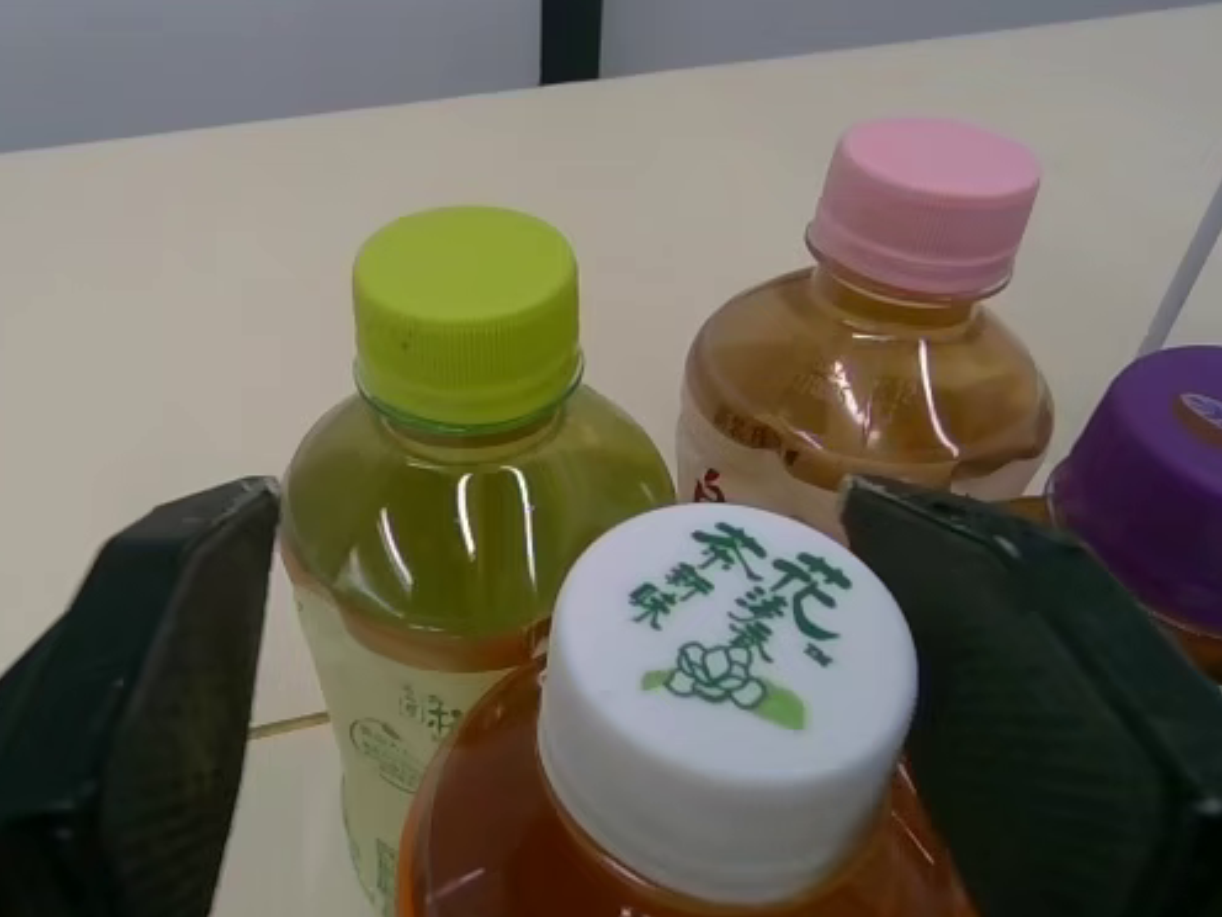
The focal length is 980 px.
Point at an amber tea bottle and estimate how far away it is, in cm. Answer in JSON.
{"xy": [725, 676], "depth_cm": 7.0}
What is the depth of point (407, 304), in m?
0.12
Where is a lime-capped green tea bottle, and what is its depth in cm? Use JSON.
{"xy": [461, 440], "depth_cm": 12.8}
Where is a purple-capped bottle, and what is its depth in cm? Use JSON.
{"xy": [1183, 464], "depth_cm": 10.6}
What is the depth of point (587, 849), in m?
0.08
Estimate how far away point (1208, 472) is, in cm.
10.4
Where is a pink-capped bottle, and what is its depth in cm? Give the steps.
Pixel: (895, 319)
Edges: (695, 337), (999, 318)
Apparent size = √((999 - 695)² + (337 - 318)²) = 305 px
Physical size ≈ 5.0 cm
Depth = focal length × physical size / apparent size = 980 × 5.0 / 305 = 16.1 cm
